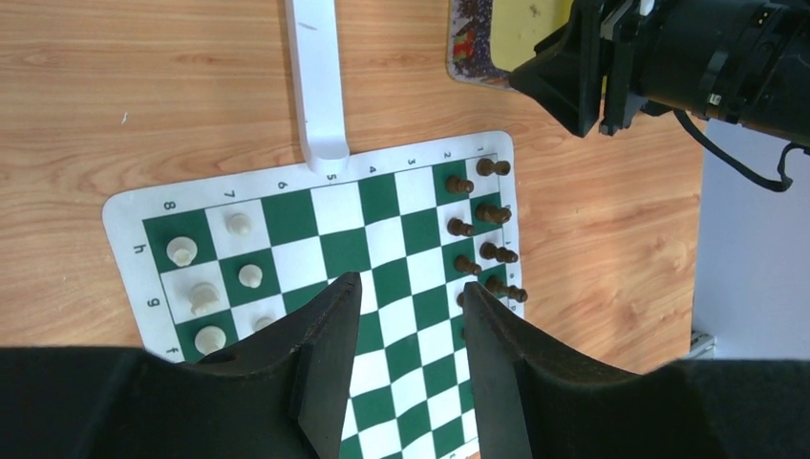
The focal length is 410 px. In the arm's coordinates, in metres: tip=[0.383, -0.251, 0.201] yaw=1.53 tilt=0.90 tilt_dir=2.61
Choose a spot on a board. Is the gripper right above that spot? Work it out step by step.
Board: pixel (358, 220)
Spot straight below the gripper: (288, 231)
Error right in the image ~ 0.056 m
Error up in the image ~ 0.007 m
Image right, in the arm's axes = (cos(yaw), sin(yaw)) = (cos(1.53), sin(1.53)) = (0.041, 0.999)
Image up, in the arm's axes = (-sin(yaw), cos(yaw)) = (-0.999, 0.041)
Move = error right * image right + error up * image up = 0.056 * (0.041, 0.999) + 0.007 * (-0.999, 0.041) = (-0.005, 0.056) m
Goal = tip + move = (0.383, -0.251) + (-0.005, 0.056) = (0.378, -0.195) m
Length of the move = sqrt((-0.005)**2 + 0.056**2) = 0.056 m
Lined up (within 0.02 m)? 0.056 >= 0.02, so no
